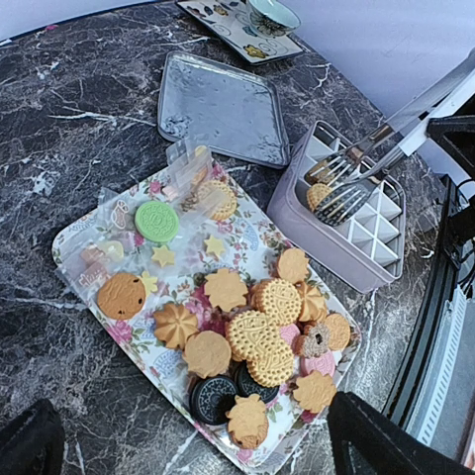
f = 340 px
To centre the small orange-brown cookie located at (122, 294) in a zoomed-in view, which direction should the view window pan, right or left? Left
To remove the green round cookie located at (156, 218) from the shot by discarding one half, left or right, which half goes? Left
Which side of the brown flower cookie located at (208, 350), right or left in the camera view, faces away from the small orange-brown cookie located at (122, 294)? Right
